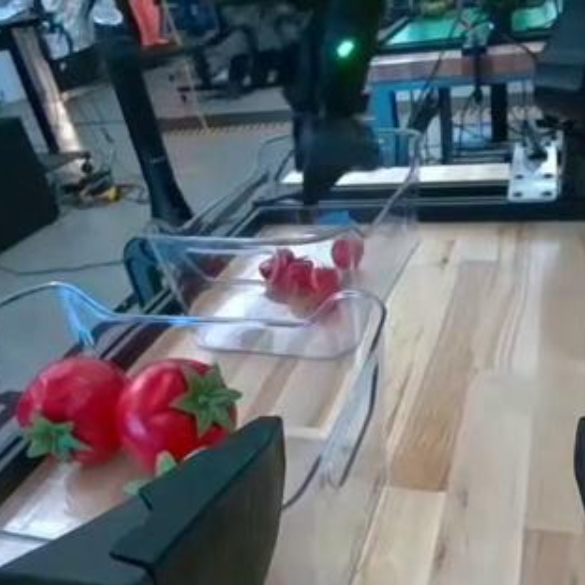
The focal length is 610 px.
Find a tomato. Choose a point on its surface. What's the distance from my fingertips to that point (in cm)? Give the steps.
Where the fingertips would meet: pixel (439, 449), depth ≈ 11.0 cm
Tomato: pixel (68, 400), depth ≈ 36.1 cm
Forward = object depth − fingertip depth = 36.1 − 11.0 = 25.1 cm
Right of the fingertips ≈ -19.8 cm
Down from the fingertips ≈ 1.5 cm
Distance = √(forward² + right² + down²) = √(25.1² + (-19.8)² + 1.5²) = 32.0 cm
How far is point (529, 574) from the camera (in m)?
0.294
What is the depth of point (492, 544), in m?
0.311
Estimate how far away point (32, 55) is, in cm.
362.8
